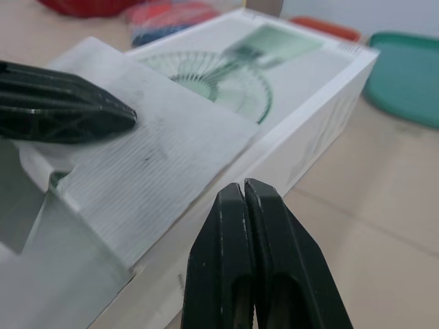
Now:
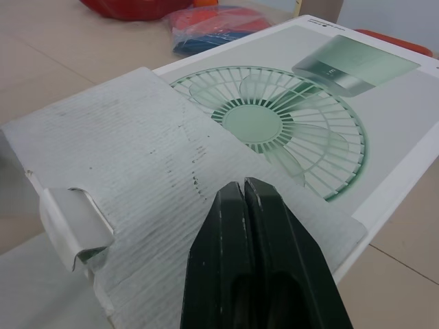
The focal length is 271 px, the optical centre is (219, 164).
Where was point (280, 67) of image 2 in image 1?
[213, 51]
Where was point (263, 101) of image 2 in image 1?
[196, 76]
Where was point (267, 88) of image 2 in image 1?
[200, 66]
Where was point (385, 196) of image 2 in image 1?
[278, 133]
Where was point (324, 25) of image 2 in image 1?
[254, 16]
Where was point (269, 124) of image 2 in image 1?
[200, 92]
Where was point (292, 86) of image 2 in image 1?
[221, 64]
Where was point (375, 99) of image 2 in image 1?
[284, 70]
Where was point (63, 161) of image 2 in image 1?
hidden
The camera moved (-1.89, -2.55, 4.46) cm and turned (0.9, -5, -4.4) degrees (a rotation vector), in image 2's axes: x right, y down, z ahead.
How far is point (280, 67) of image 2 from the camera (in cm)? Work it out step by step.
Same point in image 1: (213, 51)
Lens distortion: small
Without the rotation = (213, 51) rotated by (-0.9, 5, 4.4) degrees = (245, 56)
Parallax in x = 245 - 280 = -35 px
Pixels from centre = 245 - 219 = 26 px
Depth = (focal length · move right - pixels from centre · move ahead) / parallax = (271 · (-1.89) - 26 · 4.46) / (-35) = (-512.19 - 115.96) / (-35) = -628.15 / (-35) = 17.9 cm
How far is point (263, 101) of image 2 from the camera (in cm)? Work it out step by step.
Same point in image 1: (196, 76)
Lens distortion: small
Without the rotation = (196, 76) rotated by (-0.9, 5, 4.4) degrees = (226, 80)
Parallax in x = 226 - 263 = -37 px
Pixels from centre = 226 - 219 = 7 px
Depth = (focal length · move right - pixels from centre · move ahead) / parallax = (271 · (-1.89) - 7 · 4.46) / (-37) = (-512.19 - 31.22) / (-37) = -543.41 / (-37) = 14.7 cm
